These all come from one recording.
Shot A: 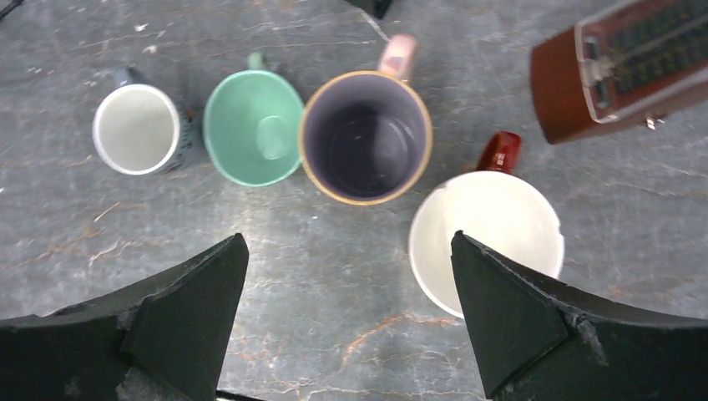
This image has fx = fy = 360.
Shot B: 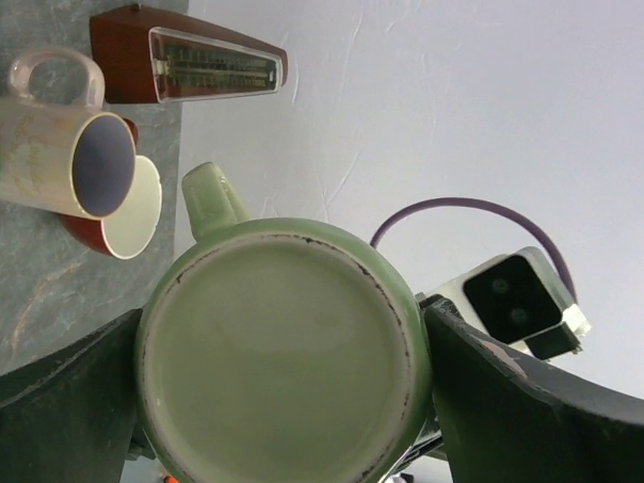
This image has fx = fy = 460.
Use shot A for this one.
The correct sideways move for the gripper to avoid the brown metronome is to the left.
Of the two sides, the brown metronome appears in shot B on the left.
